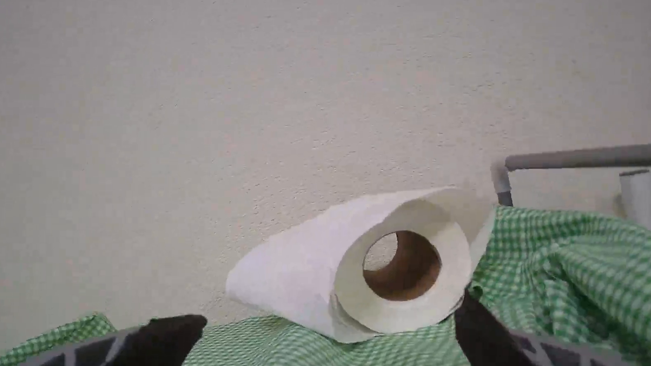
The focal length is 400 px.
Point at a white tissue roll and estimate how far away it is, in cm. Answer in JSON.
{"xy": [302, 276], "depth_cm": 21.5}
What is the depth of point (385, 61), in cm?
40.6
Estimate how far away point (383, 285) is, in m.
0.276
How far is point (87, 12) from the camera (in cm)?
39.3
